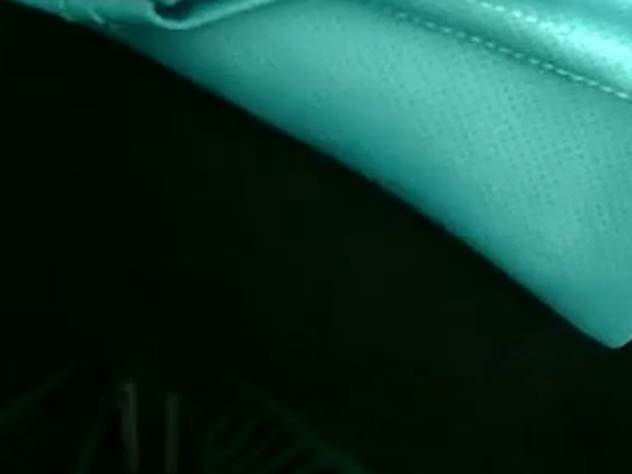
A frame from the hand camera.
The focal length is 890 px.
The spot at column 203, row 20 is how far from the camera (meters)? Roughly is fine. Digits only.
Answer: 0.15
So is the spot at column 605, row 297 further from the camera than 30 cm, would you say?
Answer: no
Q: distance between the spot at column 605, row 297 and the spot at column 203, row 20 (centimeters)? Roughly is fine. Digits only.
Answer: 9
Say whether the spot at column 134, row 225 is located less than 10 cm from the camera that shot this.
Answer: no
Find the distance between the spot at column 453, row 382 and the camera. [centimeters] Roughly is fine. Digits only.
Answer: 20
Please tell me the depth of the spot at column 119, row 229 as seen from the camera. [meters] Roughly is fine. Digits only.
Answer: 0.18
